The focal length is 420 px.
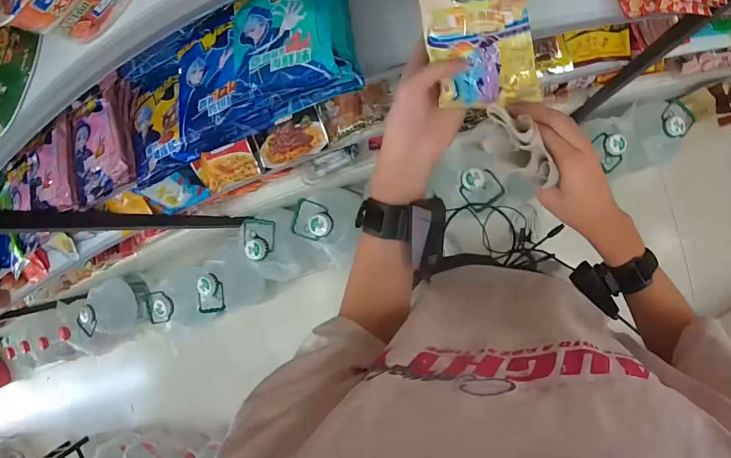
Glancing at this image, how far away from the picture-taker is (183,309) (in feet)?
5.171

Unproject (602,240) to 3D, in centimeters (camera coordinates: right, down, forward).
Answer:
(23.9, 1.2, 38.0)

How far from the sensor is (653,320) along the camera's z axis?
0.379m

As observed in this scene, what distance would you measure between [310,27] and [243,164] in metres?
0.492

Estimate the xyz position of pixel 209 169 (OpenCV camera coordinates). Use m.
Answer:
(-0.352, -0.124, 0.881)

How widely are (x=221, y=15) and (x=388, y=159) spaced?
348 millimetres

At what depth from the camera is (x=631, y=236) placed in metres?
0.382

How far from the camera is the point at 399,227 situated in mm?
423

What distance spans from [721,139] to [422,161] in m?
1.773

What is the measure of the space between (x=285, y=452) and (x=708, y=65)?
1.423 metres

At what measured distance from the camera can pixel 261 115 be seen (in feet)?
1.689

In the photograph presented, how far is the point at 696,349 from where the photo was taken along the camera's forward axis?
293 mm

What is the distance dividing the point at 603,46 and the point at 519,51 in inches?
20.12

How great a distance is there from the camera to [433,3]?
0.380 m

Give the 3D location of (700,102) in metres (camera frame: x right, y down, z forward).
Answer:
(1.149, -0.463, 1.090)

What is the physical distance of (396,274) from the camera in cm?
44.0

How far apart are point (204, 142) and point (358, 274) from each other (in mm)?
281

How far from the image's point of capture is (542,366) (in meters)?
0.283
